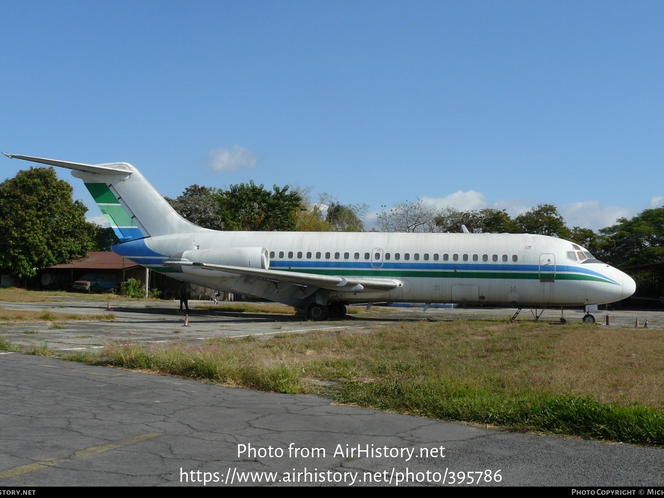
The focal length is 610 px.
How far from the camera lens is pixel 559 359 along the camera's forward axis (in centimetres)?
1188

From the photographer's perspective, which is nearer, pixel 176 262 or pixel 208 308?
pixel 176 262

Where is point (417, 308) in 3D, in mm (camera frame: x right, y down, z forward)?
(5817, 4046, 41702)

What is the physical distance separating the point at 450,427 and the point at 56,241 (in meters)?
51.9

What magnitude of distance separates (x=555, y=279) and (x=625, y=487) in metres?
19.9

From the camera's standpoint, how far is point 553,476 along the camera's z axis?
5130mm

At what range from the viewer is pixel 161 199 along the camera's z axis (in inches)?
1078

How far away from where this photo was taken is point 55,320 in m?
21.5

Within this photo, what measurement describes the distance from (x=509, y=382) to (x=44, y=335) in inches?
493

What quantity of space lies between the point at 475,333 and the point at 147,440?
43.4ft

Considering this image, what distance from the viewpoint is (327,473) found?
5.23 meters

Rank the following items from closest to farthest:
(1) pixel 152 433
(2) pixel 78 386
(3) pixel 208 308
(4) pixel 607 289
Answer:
(1) pixel 152 433 → (2) pixel 78 386 → (4) pixel 607 289 → (3) pixel 208 308

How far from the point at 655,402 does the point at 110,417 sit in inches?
264

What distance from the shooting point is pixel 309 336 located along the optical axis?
16.9m

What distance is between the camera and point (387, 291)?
975 inches

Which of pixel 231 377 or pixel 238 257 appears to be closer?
pixel 231 377

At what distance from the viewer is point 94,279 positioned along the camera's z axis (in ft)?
176

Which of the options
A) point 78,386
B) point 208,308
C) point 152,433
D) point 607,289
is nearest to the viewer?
point 152,433

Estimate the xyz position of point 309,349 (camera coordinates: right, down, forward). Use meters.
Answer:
(-0.50, 2.24, 13.61)

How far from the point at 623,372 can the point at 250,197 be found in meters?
45.0

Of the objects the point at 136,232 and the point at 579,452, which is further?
the point at 136,232

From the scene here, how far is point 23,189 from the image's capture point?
5188cm

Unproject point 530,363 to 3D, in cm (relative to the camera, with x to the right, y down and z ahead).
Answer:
(371, 214, 1141)
